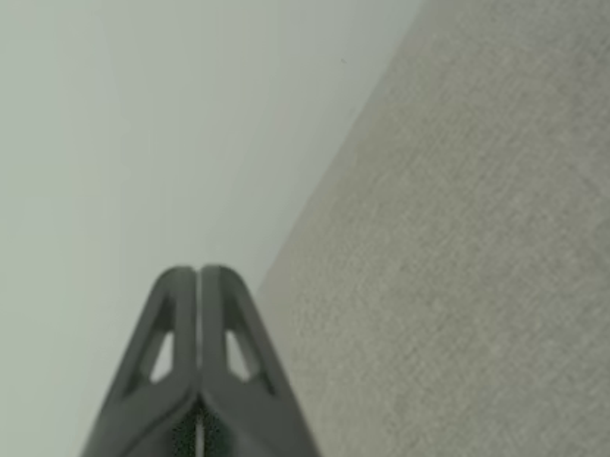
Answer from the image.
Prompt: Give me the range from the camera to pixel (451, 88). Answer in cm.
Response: Somewhere near 34.2cm.

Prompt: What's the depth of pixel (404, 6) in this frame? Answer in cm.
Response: The depth is 60.7cm.

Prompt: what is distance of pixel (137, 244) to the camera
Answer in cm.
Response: 69.4cm from the camera.

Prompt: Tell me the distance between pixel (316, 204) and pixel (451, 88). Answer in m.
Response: Close to 0.148m.

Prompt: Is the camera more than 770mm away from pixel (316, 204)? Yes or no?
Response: no

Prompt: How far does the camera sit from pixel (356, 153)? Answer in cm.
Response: Close to 43.0cm.

